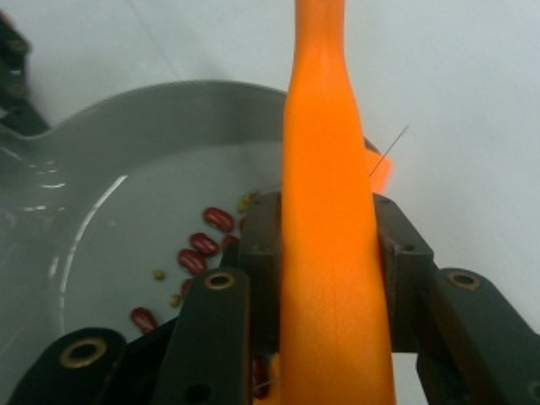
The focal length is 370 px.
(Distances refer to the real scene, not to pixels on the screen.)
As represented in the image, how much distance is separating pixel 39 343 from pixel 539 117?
272 millimetres

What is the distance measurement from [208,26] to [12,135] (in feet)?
0.508

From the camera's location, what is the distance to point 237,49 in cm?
25.3

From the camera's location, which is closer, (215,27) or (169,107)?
(169,107)

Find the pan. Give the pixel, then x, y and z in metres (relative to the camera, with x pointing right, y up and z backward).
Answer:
[88,193], at (-0.098, 0.005, -0.202)

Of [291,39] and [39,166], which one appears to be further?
[291,39]

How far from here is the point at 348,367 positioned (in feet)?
0.225

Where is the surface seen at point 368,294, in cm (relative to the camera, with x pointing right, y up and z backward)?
(2.1, -1.9, -7.6)

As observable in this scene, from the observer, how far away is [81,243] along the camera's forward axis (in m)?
0.186

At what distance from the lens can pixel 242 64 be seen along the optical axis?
0.802ft

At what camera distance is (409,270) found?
7.4 cm

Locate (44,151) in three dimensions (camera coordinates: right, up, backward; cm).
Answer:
(-11.2, 2.6, -18.6)

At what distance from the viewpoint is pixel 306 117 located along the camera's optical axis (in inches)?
4.21

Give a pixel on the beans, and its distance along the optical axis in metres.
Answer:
(203, 245), 0.176 metres

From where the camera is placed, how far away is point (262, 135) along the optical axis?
20.8 centimetres

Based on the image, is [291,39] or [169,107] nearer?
[169,107]

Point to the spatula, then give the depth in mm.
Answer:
[331, 221], 86 mm

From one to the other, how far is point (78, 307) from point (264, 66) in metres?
0.175

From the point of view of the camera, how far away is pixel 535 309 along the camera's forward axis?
0.469ft

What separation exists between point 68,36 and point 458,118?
0.283m
